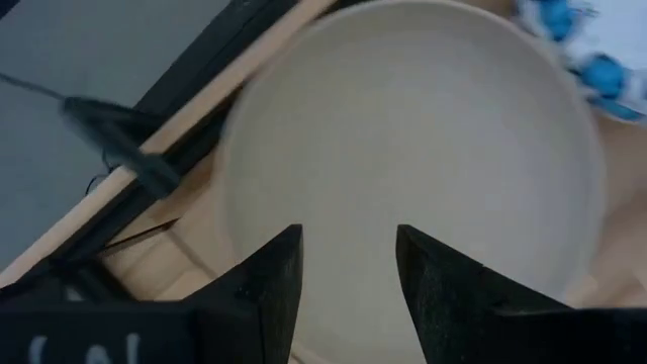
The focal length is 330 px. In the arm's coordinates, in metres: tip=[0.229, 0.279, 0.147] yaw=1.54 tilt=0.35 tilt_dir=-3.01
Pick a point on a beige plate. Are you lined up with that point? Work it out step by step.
Beige plate: at (409, 121)
Going straight down, the gripper lands at: (352, 218)
Gap right in the image ≈ 0.034 m
Gap up in the image ≈ 0.057 m
Image right, in the arm's axes = (cos(yaw), sin(yaw)) = (cos(1.54), sin(1.54)) = (0.031, 1.000)
Image up, in the arm's axes = (-sin(yaw), cos(yaw)) = (-1.000, 0.031)
Move = gap right × image right + gap up × image up = 0.034 × (0.031, 1.000) + 0.057 × (-1.000, 0.031) = (-0.056, 0.036) m
Goal = tip + move = (0.229, 0.279) + (-0.056, 0.036) = (0.173, 0.315) m
Distance to move = √((-0.056)² + 0.036²) = 0.067 m
Lined up (within 0.02 m)? 0.067 ≥ 0.02, so no
